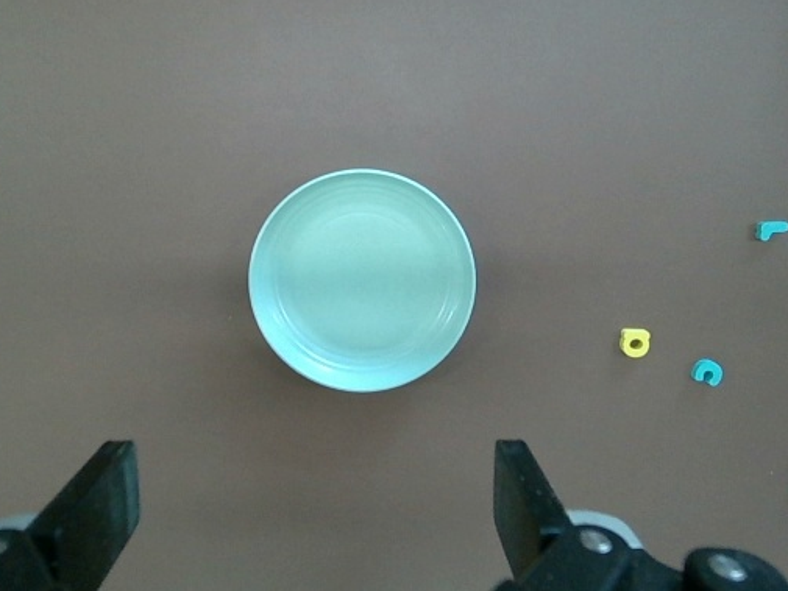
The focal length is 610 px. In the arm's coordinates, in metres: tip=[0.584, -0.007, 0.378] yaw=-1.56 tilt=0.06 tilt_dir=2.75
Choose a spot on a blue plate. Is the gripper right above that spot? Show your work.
Blue plate: pixel (362, 268)
Spot straight below the gripper: (354, 233)
Error right in the image ≈ 0.006 m
Error up in the image ≈ -0.033 m
Image right, in the arm's axes = (cos(yaw), sin(yaw)) = (cos(-1.56), sin(-1.56)) = (0.011, -1.000)
Image up, in the arm's axes = (-sin(yaw), cos(yaw)) = (1.000, 0.011)
Move = error right × image right + error up × image up = 0.006 × (0.011, -1.000) + (-0.033) × (1.000, 0.011) = (-0.033, -0.006) m
Target = tip + move = (0.584, -0.007) + (-0.033, -0.006) = (0.551, -0.013) m
Distance to move = √((-0.033)² + (-0.006)²) = 0.034 m
Lined up (within 0.02 m)? 0.034 ≥ 0.02, so no
